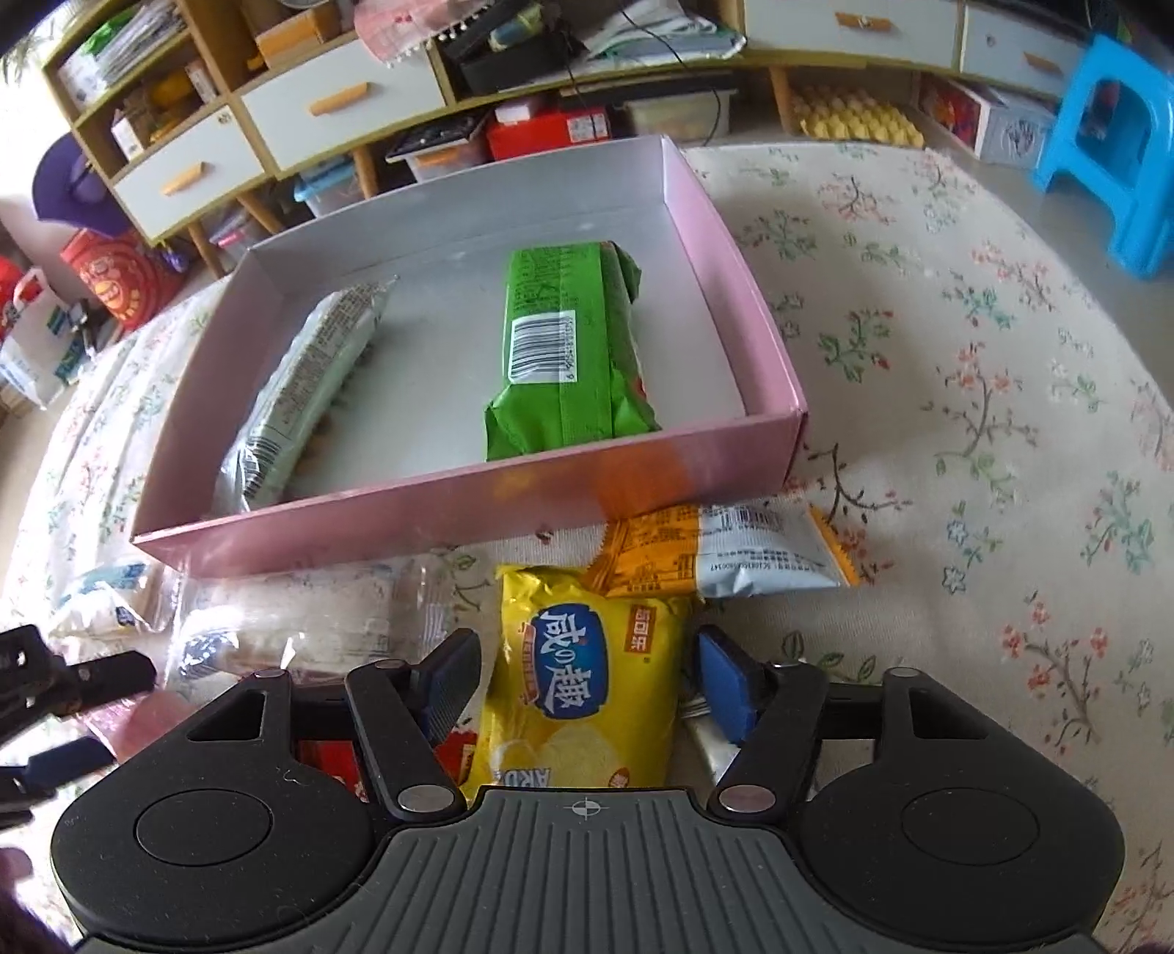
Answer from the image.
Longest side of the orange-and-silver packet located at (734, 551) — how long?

7.7 cm

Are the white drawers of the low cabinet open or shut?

Shut

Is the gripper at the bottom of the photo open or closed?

Open

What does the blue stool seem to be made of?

Plastic

